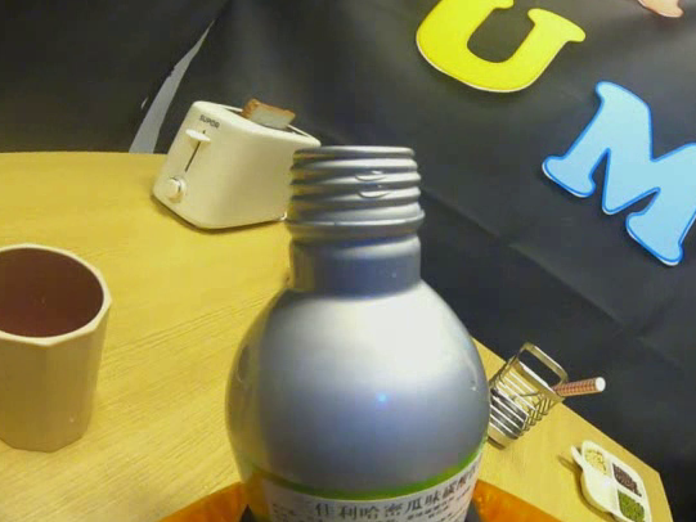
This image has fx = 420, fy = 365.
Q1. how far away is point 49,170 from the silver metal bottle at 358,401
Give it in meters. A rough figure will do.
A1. 0.72m

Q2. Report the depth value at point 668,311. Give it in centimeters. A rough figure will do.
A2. 61cm

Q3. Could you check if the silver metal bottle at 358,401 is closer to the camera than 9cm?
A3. yep

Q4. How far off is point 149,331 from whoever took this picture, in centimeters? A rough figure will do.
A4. 33cm

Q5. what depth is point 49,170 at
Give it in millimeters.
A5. 552mm

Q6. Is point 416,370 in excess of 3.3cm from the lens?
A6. yep

